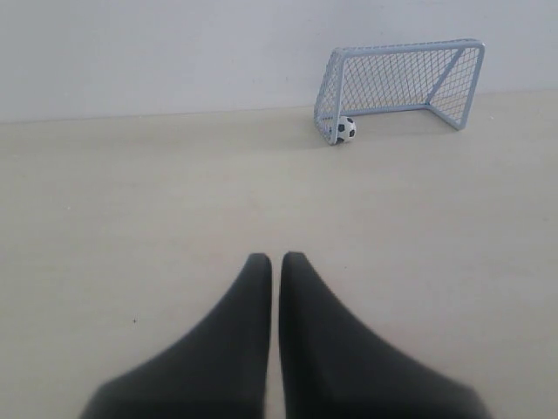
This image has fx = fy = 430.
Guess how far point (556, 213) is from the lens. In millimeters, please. Around 449 mm.
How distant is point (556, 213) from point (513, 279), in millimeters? Around 127 mm.
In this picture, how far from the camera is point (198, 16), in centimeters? Around 61.4 cm.
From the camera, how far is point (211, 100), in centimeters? Around 69.0 cm.
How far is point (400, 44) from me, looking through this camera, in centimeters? Around 63.8 cm.
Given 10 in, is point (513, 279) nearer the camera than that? No.
